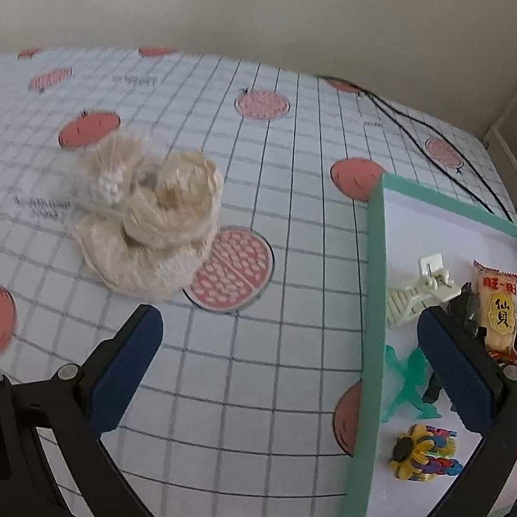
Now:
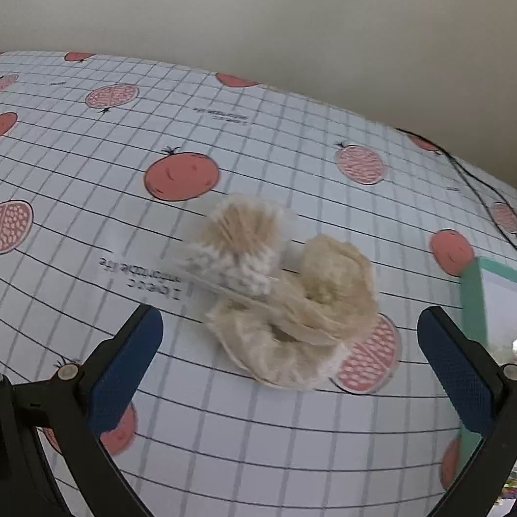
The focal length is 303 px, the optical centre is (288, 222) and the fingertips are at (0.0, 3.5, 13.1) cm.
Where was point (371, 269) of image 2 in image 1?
[218, 177]
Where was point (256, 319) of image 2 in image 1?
[110, 227]
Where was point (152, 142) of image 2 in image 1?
[71, 108]
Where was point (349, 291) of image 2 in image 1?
[194, 197]
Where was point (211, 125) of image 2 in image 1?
[123, 88]
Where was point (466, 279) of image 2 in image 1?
[372, 203]
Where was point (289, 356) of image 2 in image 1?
[132, 260]
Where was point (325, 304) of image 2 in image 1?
[170, 209]
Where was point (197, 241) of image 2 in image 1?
[78, 168]
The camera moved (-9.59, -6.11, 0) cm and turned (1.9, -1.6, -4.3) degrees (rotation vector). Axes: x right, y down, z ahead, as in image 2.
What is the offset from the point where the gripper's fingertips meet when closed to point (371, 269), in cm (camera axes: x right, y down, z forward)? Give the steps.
In image 1: (218, 177)
Lens distortion: small
With the camera's turn undone = (218, 177) rotated by (-1.9, 1.6, 4.3) degrees = (230, 183)
Parallax in x = 230 − 371 = -141 px
Pixels from centre = 230 − 288 = -58 px
Depth = (focal length × move right − pixels from centre × move ahead) ÷ parallax = (303 × (-9.59) − (-58) × 0) ÷ (-141) = (-2905.77 − 0) ÷ (-141) = -2905.77 ÷ (-141) = 20.6 cm
Right of the camera ≈ 5.9 cm
Down from the camera ≈ 3.4 cm
Offset = (right, down, depth) − fingertips = (5.9, 3.4, 20.6) − (0.0, 3.5, 13.1) = (5.9, -0.1, 7.5) cm
Would closing now pinch that exact spot? no
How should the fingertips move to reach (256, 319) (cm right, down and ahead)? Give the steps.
In image 1: (110, 227)
Lens distortion: too large to triangulate
Depth by eye ≈ 18.3 cm
Right of the camera ≈ -2.0 cm
Down from the camera ≈ 6.1 cm
Offset = (right, down, depth) − fingertips = (-2.0, 6.1, 18.3) − (0.0, 3.5, 13.1) = (-2.0, 2.6, 5.2) cm
Would closing now pinch that exact spot? no
